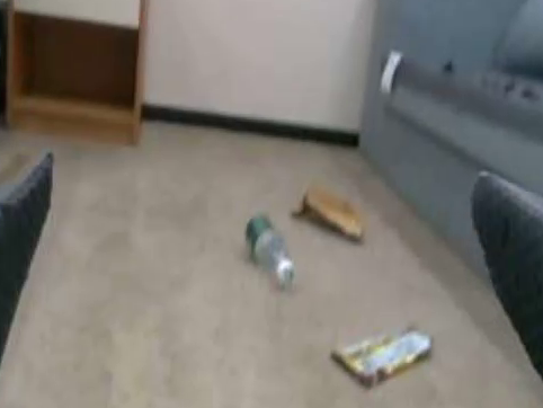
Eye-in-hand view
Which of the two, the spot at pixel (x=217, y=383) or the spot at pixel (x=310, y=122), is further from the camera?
spot at pixel (x=310, y=122)
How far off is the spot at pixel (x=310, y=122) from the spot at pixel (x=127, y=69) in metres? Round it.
0.7
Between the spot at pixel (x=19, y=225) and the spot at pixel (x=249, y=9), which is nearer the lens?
spot at pixel (x=19, y=225)
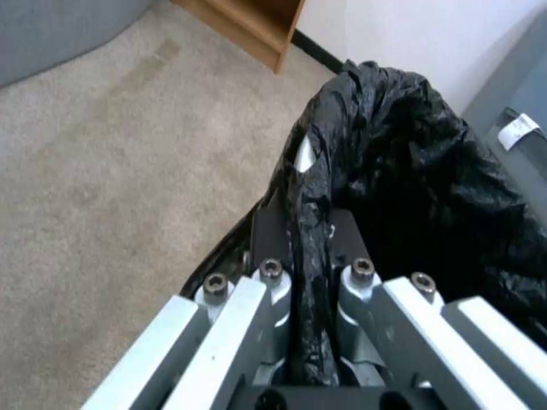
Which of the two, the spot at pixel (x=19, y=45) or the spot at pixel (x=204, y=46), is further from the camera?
spot at pixel (x=204, y=46)
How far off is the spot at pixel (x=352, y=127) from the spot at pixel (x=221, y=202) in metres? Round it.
0.4
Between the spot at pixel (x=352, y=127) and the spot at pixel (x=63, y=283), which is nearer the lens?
spot at pixel (x=352, y=127)
